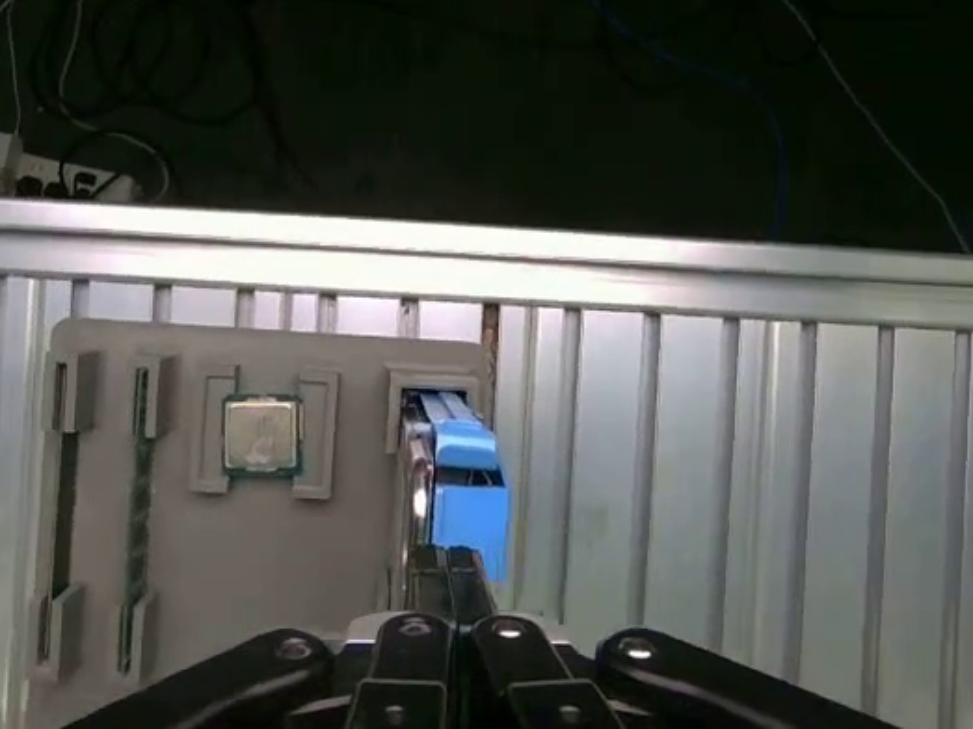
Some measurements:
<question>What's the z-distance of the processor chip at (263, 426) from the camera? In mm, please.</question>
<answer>335</answer>
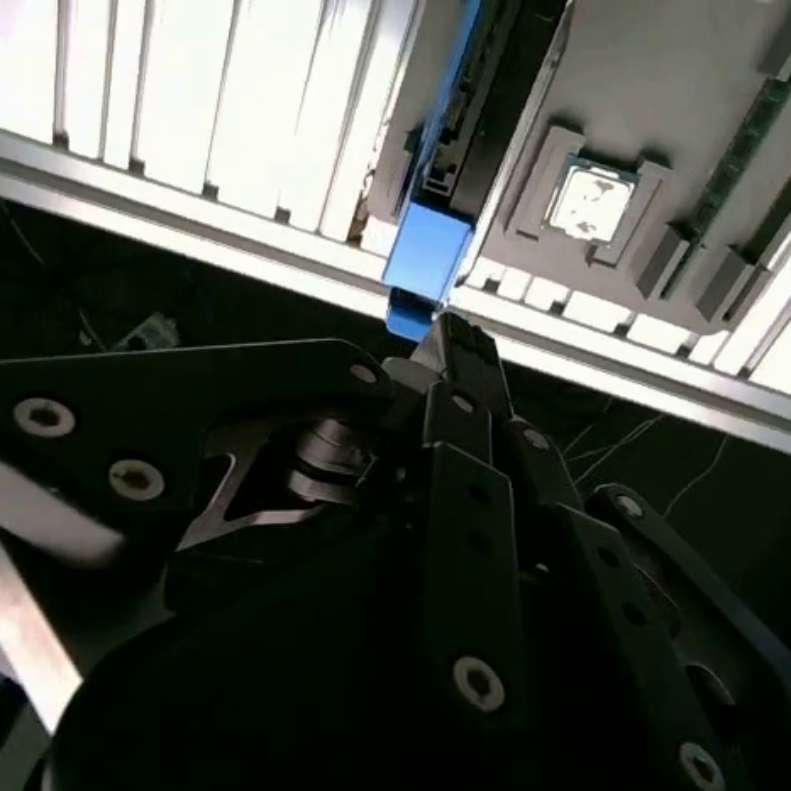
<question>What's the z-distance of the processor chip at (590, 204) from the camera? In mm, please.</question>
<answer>324</answer>
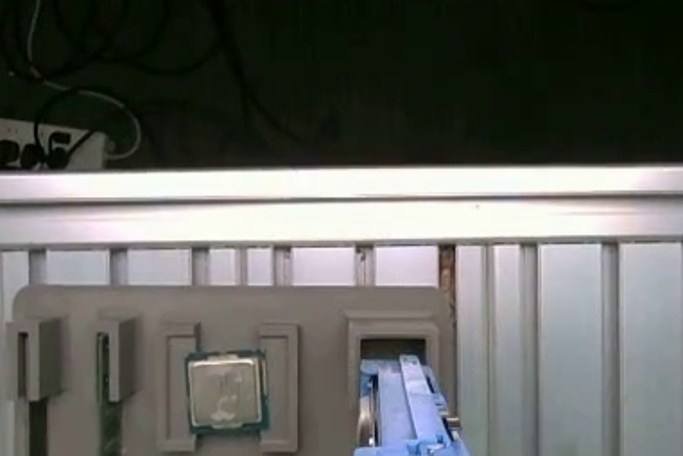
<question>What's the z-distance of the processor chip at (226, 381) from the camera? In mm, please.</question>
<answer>324</answer>
